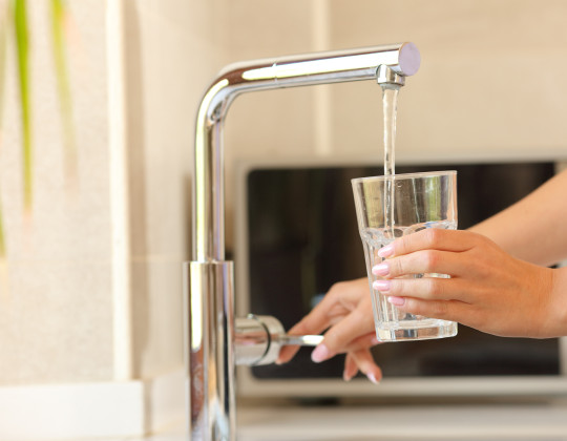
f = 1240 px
### In this picture, how far from the camera is the clear glass tumbler at 402,219, in cm?
about 95.3 centimetres

### camera to the spot at pixel 501,303 distance pls
Measure in cm.
about 94.9 centimetres

### Given the faucet handle at 265,339 and the spot at pixel 512,265, return the one farther from the camera.
the faucet handle at 265,339

### How far back from the lens is the spot at pixel 252,353, in cm?
about 112.1 centimetres

### I'd like the distance from the camera to the curved faucet neck at 263,81. Measure in cm.
about 105.1 centimetres

### From this vantage point, how far off is the spot at pixel 36,317, in cm?
about 128.5 centimetres

### Q: distance between the faucet handle at 265,339 and the curved faucet neck at 263,81, in cm?
about 24.0 centimetres

